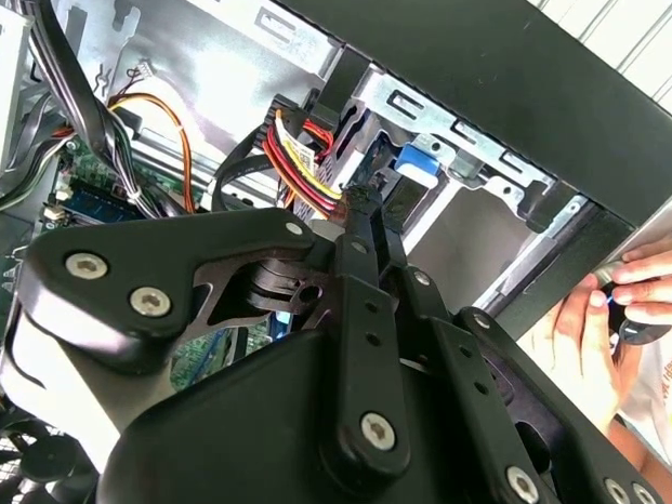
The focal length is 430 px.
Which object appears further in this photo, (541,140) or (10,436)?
(10,436)

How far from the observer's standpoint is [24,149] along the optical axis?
220 mm

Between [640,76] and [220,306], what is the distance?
345 mm

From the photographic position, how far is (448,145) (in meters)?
0.159

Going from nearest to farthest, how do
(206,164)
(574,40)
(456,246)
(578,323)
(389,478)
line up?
(389,478), (574,40), (456,246), (206,164), (578,323)

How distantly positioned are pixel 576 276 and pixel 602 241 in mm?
17

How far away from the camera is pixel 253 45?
0.921ft

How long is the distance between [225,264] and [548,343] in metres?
0.394

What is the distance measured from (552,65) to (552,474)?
11.5 centimetres

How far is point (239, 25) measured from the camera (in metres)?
0.125

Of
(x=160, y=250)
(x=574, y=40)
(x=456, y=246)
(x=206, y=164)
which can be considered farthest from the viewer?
(x=206, y=164)

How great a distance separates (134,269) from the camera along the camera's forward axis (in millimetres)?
74

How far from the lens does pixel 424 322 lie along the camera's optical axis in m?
0.103

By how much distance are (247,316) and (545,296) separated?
5.12 inches

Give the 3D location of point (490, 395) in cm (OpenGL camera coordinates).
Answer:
(3.0, -2.8, -8.3)

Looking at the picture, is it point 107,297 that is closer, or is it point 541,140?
point 107,297

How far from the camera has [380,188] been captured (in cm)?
17.3

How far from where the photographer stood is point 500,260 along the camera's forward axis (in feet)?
0.707

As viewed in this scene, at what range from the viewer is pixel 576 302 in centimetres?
38.5

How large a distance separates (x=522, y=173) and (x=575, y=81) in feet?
0.111

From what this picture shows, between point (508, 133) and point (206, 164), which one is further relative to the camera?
point (206, 164)

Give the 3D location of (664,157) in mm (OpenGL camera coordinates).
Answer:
(115, 33, -150)

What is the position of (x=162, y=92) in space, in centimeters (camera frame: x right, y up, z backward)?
(-11.9, 11.0, -29.3)
